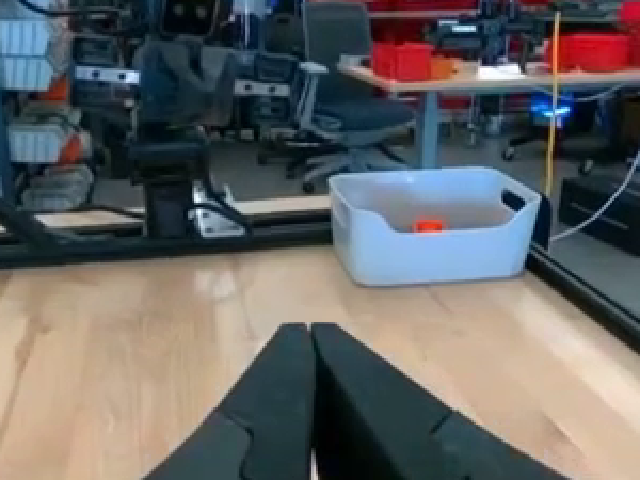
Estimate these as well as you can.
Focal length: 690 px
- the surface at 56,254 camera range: 72.4 cm
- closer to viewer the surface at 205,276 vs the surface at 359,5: the surface at 205,276
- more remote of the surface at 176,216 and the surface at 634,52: the surface at 634,52
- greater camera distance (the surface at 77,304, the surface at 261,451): the surface at 77,304
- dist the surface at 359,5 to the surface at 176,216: 292.1 cm
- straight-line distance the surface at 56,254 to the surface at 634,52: 263.0 cm
